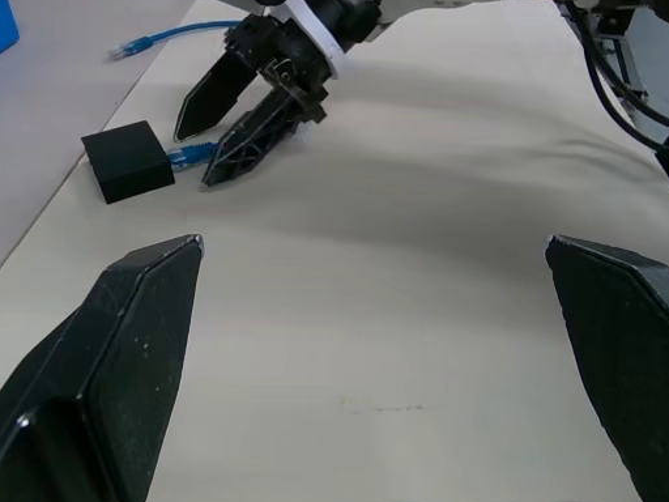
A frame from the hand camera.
- Compared to 4 in, is the small black box seen at (128, 160) wider? Return a boolean.
= false
- If I'm looking through this camera, how far away is the small black box seen at (128, 160), in inches? Digits only.
= 12.5
